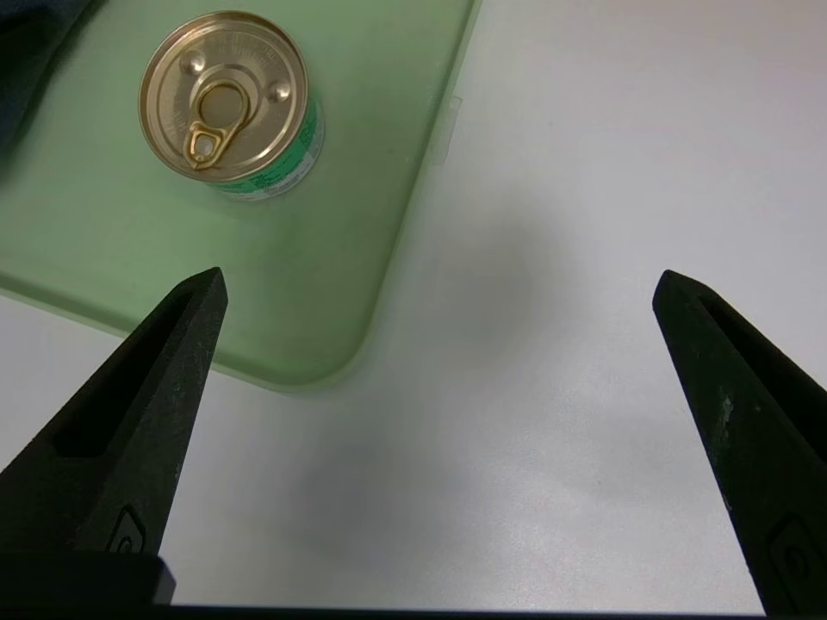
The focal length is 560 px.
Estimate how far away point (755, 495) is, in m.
0.078
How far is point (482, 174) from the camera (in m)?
0.233
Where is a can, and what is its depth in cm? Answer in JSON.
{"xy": [230, 108], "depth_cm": 20.8}
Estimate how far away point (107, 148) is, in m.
0.250
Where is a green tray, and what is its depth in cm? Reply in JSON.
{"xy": [65, 225], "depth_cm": 25.0}
